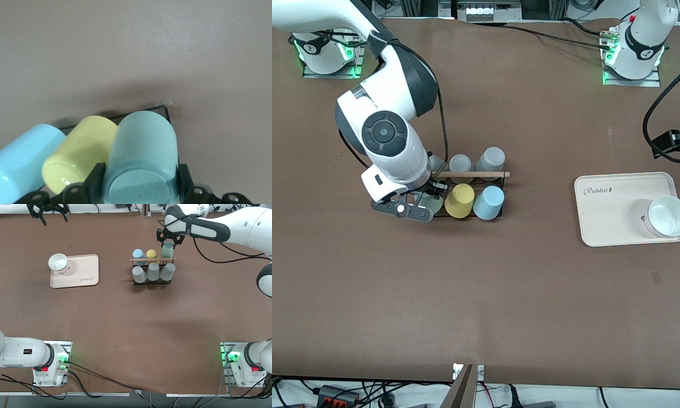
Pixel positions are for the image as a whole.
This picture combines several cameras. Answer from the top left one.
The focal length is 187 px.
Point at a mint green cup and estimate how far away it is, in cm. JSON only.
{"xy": [140, 167], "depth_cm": 12.5}
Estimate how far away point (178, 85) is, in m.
0.330
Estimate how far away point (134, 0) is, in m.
0.298
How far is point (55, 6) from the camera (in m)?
0.300
